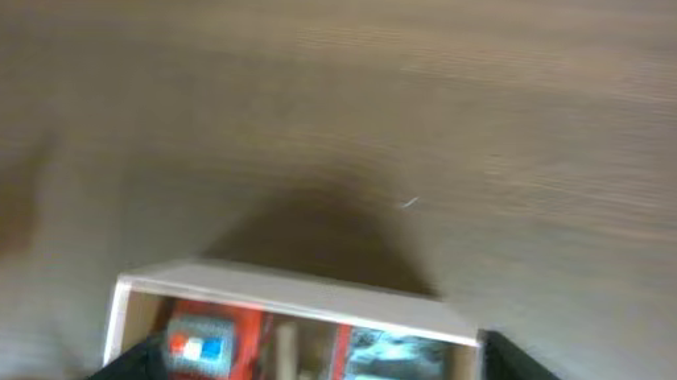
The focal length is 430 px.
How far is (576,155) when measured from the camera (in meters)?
0.316

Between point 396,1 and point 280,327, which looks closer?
point 280,327

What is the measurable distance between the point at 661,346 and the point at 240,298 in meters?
0.292

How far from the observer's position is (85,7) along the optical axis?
328 mm

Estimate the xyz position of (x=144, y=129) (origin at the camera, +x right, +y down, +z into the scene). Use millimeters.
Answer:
(-149, -46, 321)

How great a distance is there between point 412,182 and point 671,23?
8.54 inches

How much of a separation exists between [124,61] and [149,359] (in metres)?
0.306

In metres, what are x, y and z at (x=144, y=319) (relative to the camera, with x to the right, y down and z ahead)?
(-0.112, 0.075, 0.238)

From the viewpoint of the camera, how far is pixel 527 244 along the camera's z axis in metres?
0.312

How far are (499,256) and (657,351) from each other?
12.4cm

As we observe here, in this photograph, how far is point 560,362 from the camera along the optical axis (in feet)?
1.003

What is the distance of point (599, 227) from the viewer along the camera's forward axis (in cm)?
31.2

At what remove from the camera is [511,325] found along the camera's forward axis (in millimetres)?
308

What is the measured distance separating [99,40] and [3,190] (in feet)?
0.462

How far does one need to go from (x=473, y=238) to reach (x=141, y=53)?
0.287 metres

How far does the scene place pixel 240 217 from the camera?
31.5 centimetres

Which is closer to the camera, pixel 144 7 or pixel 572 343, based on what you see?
pixel 572 343

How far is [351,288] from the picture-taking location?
1.012 ft

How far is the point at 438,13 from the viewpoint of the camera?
32.5 cm

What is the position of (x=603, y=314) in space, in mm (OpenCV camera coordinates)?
(185, 87, 308)
